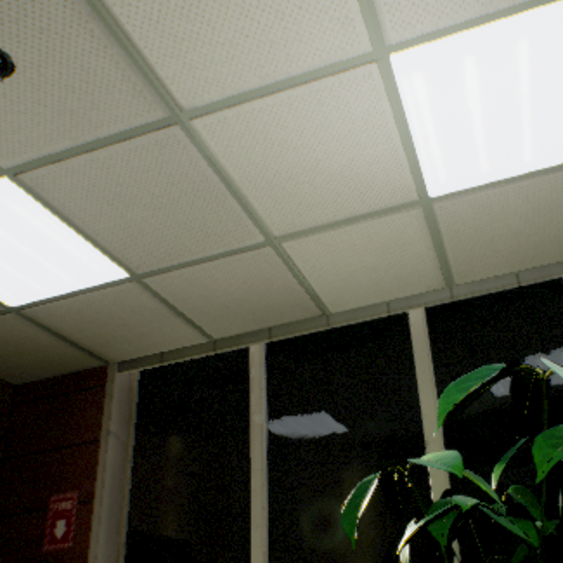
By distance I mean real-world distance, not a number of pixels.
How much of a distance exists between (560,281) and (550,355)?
623 millimetres

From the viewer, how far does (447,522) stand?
2.48 meters

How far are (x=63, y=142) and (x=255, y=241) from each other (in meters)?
1.13

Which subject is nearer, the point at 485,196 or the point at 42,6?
the point at 42,6

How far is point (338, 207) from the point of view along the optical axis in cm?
344

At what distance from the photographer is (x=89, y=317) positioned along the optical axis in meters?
4.50

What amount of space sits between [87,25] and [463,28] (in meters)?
1.53

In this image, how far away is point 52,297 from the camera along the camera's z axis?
4.29m

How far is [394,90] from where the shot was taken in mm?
2801

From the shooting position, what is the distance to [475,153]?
121 inches

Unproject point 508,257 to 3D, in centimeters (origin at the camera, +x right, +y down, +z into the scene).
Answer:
(162, -17, 381)

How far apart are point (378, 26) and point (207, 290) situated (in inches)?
86.5

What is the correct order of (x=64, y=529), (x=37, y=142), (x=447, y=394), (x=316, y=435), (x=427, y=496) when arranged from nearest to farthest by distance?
(x=447, y=394)
(x=37, y=142)
(x=427, y=496)
(x=316, y=435)
(x=64, y=529)

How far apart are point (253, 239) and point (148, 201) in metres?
0.64

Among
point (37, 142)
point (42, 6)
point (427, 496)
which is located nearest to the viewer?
point (42, 6)

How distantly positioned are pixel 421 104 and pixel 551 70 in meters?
0.62

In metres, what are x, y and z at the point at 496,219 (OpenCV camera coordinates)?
(1.38, -0.39, 3.49)

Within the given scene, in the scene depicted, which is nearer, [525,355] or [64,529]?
[525,355]

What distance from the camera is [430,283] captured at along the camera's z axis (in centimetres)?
409

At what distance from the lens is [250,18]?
2.56 m

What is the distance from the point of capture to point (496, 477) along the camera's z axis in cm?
275

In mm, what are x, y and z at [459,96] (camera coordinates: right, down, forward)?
(884, -875, 2784)

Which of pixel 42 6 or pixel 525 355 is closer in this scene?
pixel 42 6
